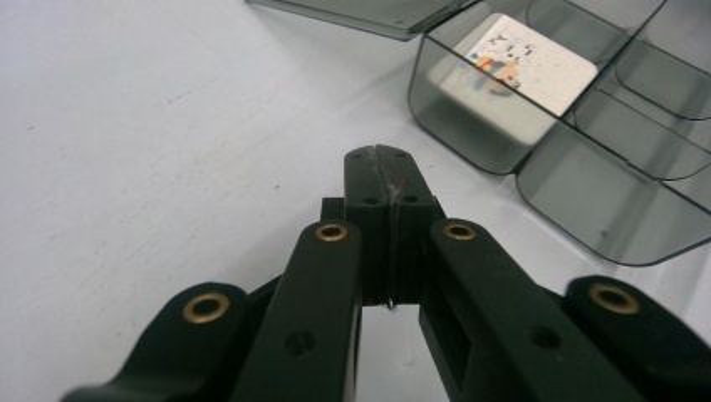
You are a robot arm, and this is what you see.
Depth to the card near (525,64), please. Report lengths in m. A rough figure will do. 0.17 metres
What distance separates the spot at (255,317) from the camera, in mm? 65 millimetres
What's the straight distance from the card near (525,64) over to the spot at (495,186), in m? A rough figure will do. 0.06 metres
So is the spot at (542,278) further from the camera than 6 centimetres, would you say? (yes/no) yes
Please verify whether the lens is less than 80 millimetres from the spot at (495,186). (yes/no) no
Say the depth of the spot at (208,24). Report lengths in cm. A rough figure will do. 20 centimetres
